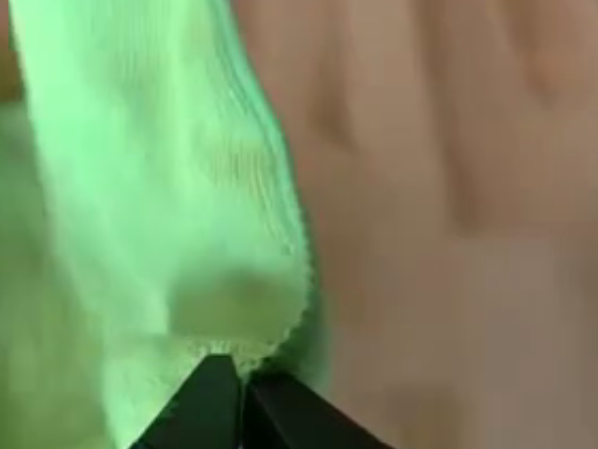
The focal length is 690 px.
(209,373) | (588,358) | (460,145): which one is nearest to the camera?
(209,373)

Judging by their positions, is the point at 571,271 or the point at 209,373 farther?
the point at 571,271

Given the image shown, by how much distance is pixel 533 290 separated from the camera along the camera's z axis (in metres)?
0.328

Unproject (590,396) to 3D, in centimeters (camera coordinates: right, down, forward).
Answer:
(11.9, 7.3, 30.5)

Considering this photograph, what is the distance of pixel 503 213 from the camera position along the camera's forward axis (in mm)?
345

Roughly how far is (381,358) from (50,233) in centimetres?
17.2

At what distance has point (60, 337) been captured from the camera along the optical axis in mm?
312

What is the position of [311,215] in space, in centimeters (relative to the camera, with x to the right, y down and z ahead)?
(0.5, -0.4, 35.0)

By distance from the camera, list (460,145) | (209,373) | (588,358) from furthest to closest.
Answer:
(460,145)
(588,358)
(209,373)

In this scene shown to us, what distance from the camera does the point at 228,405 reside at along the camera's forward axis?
0.084 m

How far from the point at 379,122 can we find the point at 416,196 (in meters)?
0.047

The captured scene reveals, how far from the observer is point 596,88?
373 mm

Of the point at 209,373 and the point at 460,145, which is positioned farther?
the point at 460,145

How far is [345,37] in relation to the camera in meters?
0.397

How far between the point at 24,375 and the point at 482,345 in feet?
0.684

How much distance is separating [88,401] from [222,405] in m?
0.240

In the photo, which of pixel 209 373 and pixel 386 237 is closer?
pixel 209 373

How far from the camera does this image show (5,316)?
31.6cm

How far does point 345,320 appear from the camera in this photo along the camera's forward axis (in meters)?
0.324

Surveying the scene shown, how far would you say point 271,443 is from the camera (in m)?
0.080

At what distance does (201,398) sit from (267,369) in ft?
0.050

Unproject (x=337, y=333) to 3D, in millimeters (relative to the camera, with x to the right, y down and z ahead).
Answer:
(16, 50, 322)
